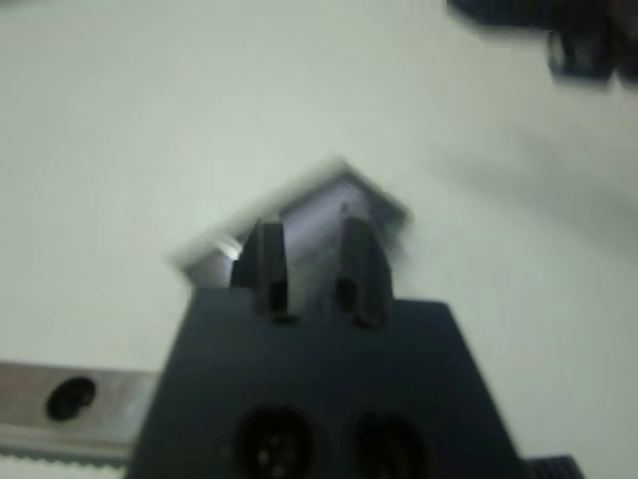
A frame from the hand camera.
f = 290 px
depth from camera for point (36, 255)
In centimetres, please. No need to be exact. I'd say 15 centimetres.
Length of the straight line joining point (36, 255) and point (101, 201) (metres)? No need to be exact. Estimated: 0.04 metres.
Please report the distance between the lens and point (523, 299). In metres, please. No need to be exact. That's 0.15 metres.
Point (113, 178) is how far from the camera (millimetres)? Maybe 179 millimetres.
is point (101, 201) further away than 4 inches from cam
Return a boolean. true
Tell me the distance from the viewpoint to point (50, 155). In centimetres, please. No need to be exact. About 19 centimetres from the camera.
